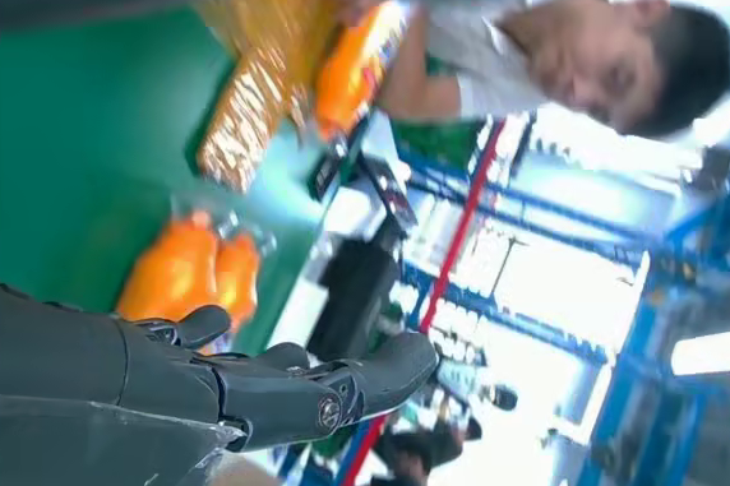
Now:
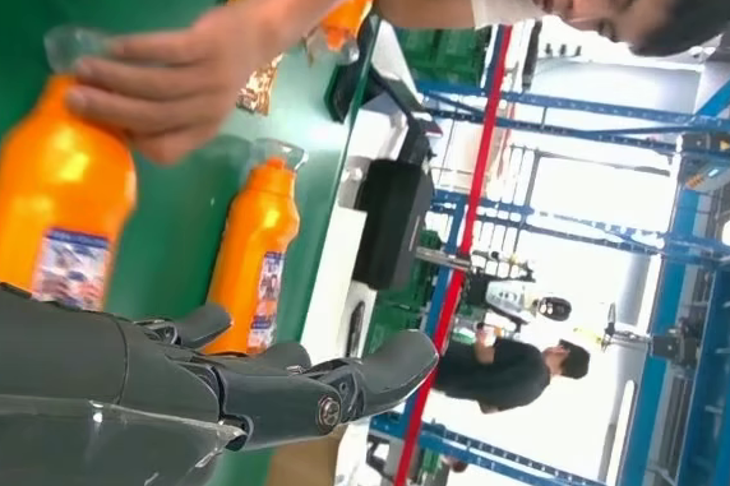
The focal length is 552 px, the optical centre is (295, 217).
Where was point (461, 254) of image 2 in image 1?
[420, 329]
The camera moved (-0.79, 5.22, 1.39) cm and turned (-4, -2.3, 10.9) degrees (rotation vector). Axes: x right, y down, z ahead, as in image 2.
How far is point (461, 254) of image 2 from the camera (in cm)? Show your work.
Same point in image 1: (420, 329)
Lens distortion: small
Corrected for the turn = (420, 329) rotated by (4, 2.3, -10.9) degrees = (457, 263)
Shift in y = 263 - 254 = 9 px, too small to triangulate
Depth: about 218.9 cm
